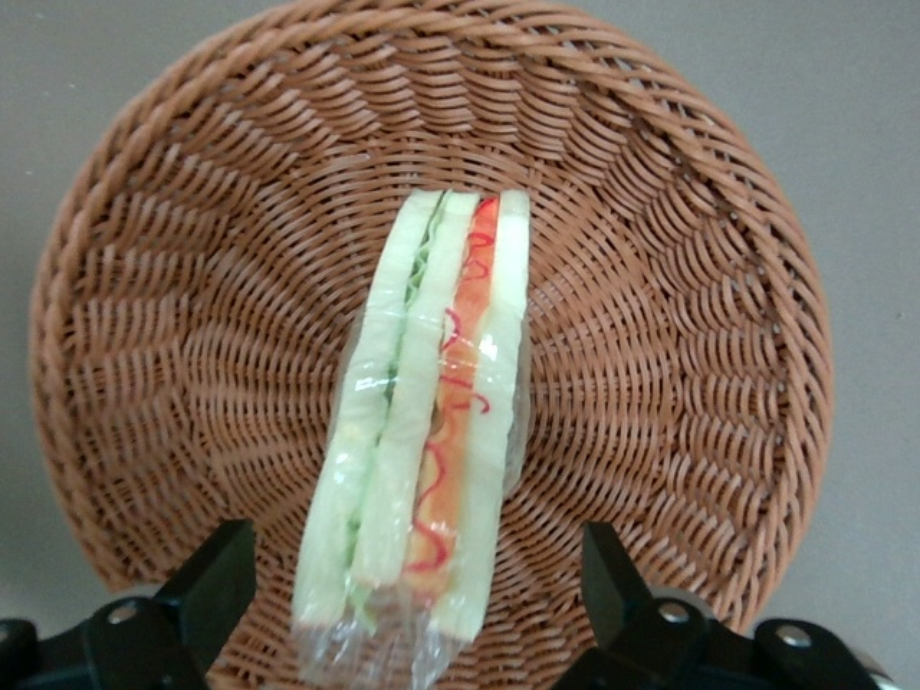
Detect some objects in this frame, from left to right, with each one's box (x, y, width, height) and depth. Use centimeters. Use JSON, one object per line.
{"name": "brown wicker basket", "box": [32, 0, 800, 689], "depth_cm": 24.1}
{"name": "wrapped sandwich", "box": [292, 191, 237, 498], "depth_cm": 13.3}

